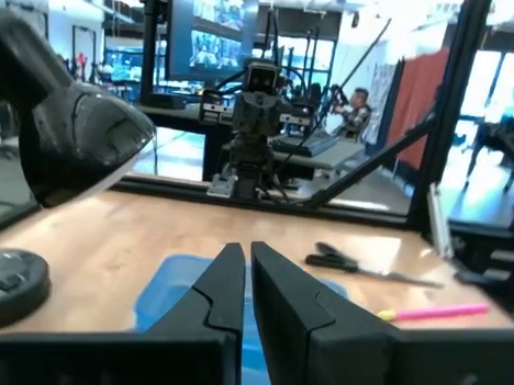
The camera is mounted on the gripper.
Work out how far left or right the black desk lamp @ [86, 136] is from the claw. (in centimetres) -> left by 12.0 cm
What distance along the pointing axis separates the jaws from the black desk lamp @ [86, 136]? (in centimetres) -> 21.6 cm
